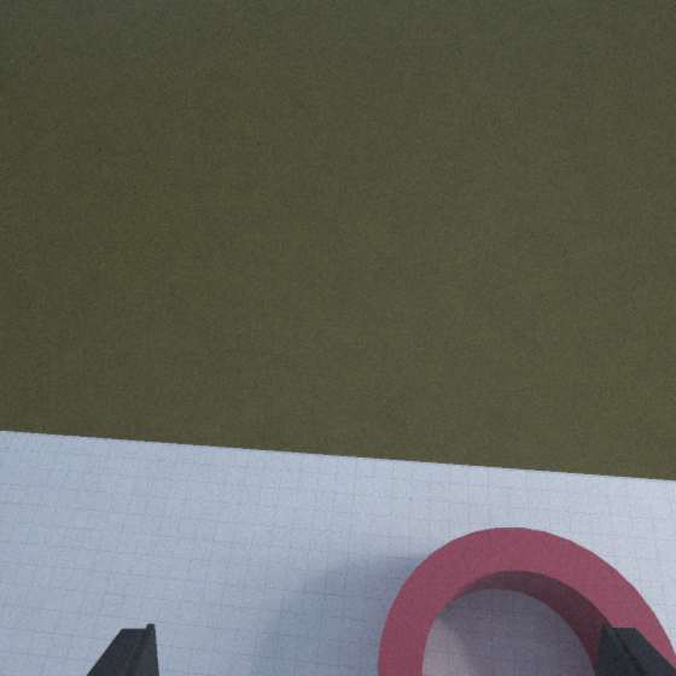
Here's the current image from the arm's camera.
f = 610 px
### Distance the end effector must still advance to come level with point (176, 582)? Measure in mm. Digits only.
142

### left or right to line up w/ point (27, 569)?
left

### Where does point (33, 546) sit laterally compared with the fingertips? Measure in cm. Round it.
16 to the left

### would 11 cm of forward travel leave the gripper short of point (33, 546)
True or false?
True

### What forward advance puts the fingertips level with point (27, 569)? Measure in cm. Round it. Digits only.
15

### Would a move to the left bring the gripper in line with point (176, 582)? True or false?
True

